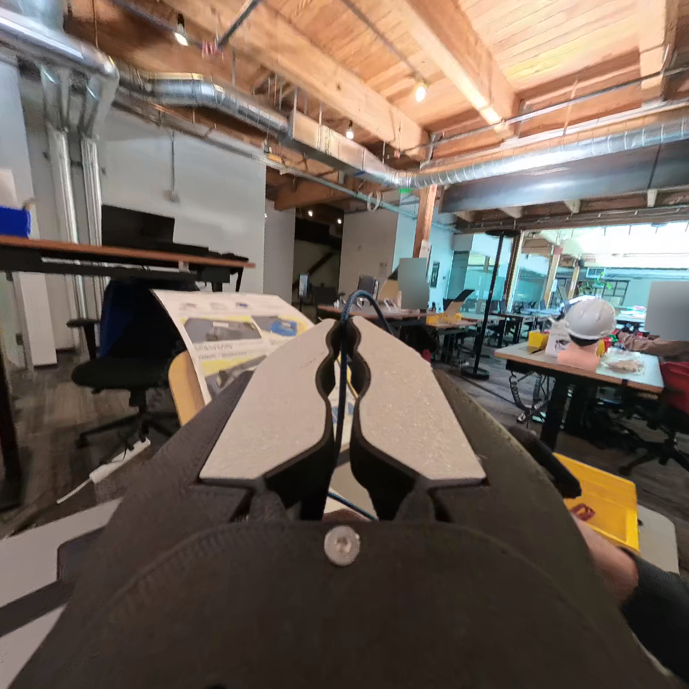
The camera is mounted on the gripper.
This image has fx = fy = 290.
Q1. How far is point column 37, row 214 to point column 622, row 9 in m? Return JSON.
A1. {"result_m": 5.67}

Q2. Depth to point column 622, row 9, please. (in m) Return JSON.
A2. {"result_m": 2.31}

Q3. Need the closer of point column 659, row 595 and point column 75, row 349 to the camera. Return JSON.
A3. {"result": "point column 659, row 595"}

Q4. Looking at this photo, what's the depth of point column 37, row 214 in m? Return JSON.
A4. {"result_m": 3.06}

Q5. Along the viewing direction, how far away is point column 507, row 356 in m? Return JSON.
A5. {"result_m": 1.80}

